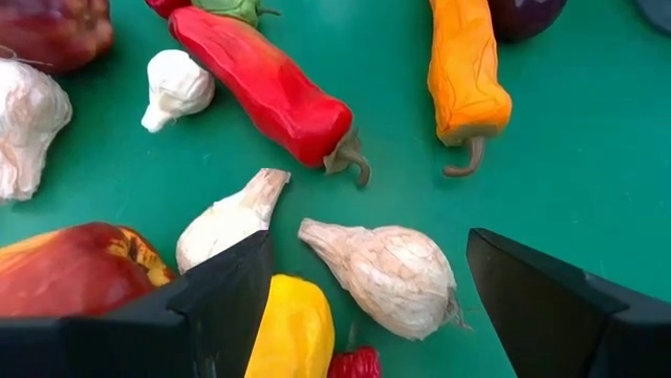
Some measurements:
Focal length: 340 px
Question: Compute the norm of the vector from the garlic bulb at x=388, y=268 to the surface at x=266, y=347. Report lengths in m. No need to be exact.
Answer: ~0.05 m

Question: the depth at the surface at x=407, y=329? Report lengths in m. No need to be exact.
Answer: ~0.13 m

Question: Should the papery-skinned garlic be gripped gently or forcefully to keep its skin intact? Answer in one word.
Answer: Gently

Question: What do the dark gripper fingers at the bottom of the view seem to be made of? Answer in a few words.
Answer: Plastic or rubber

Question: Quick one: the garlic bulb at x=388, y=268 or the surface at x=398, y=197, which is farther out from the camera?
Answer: the surface at x=398, y=197

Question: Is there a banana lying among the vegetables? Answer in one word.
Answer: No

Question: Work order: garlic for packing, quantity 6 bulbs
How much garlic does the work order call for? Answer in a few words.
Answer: 6 bulbs

